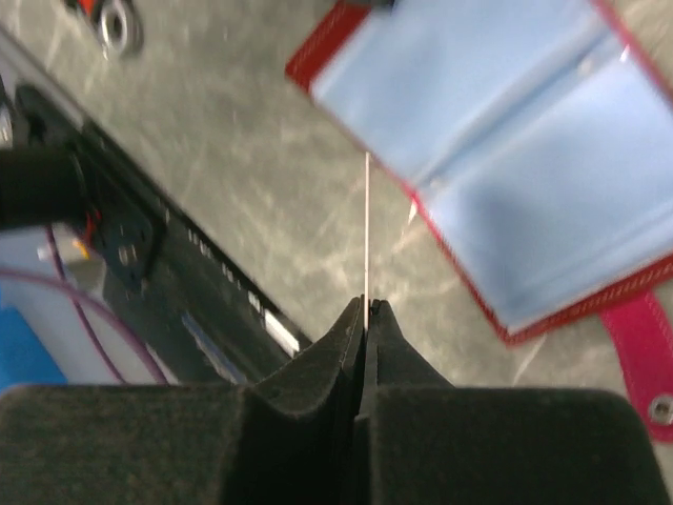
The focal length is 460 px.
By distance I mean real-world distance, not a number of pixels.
Q: Measure how far pixel (160, 112) and pixel (217, 202) are from each other. No need to be exact.
A: From pixel (160, 112) to pixel (217, 202) it is 3 inches.
Q: distance from pixel (118, 455) to pixel (507, 318)? No need to be exact.
A: Pixel (118, 455) and pixel (507, 318) are 7 inches apart.
Q: Is the camera more than 3 inches away from pixel (118, 455)?
A: No
Q: Tell me: pixel (217, 202) or pixel (45, 140), which is nearer the camera?
A: Of the two, pixel (217, 202) and pixel (45, 140), the one nearest the camera is pixel (217, 202).
Q: How far back from the lens is pixel (507, 318)? No need to be exact.
A: In this image, the depth of pixel (507, 318) is roughly 7 inches.
